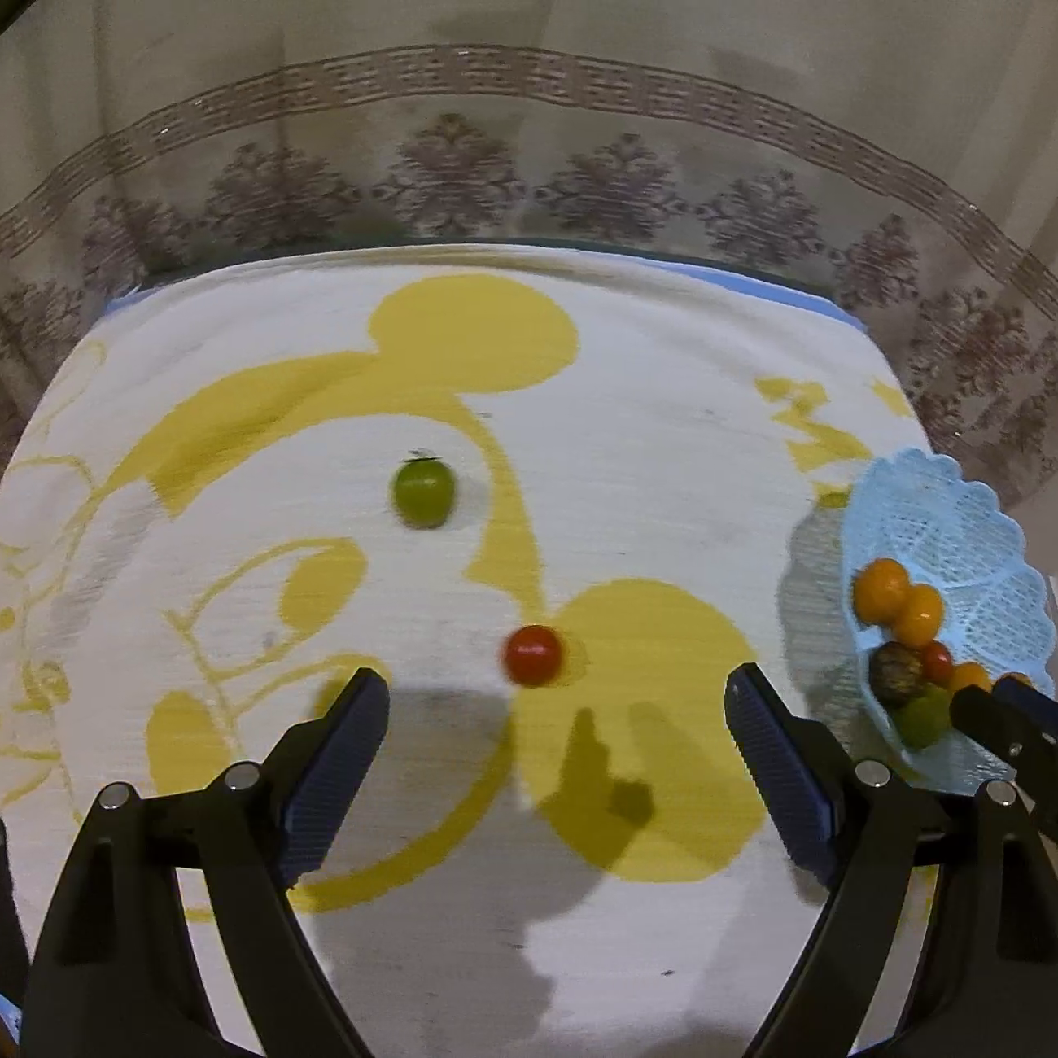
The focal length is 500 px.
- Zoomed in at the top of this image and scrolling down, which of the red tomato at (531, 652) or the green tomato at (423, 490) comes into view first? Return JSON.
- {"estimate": "the green tomato"}
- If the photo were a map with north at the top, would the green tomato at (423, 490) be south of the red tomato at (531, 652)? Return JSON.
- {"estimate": "no"}
